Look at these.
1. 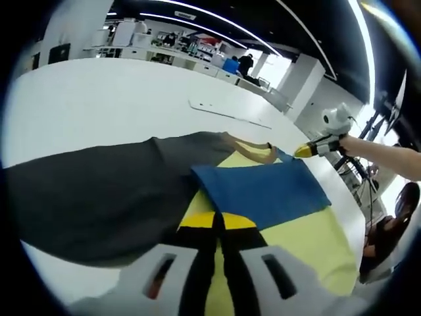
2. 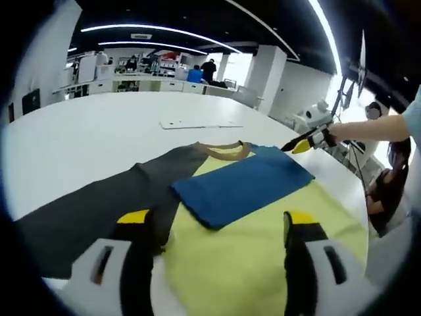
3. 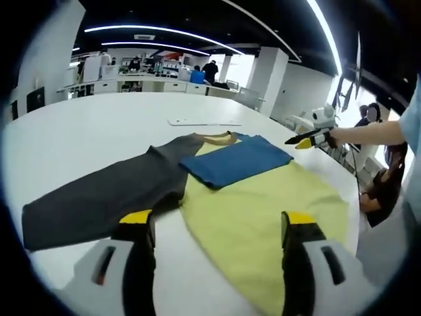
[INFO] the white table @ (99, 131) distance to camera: 273 millimetres
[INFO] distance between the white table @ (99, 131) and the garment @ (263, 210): 427 millimetres
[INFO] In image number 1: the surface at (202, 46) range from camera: 4407 millimetres
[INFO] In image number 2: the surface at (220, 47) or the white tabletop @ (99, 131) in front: the white tabletop @ (99, 131)
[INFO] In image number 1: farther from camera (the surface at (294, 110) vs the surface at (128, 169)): the surface at (294, 110)
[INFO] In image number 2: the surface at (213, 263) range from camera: 107 millimetres
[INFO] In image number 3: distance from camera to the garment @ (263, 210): 194 millimetres
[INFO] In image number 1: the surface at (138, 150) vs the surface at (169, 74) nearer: the surface at (138, 150)
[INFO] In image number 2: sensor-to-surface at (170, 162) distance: 230 millimetres
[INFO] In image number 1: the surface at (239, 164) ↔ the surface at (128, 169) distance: 159 millimetres
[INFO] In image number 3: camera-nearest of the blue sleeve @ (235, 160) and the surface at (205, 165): the surface at (205, 165)
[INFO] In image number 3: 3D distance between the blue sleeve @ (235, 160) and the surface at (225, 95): 2890 millimetres
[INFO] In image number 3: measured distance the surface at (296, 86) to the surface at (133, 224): 5351 millimetres
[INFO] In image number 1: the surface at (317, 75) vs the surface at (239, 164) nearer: the surface at (239, 164)
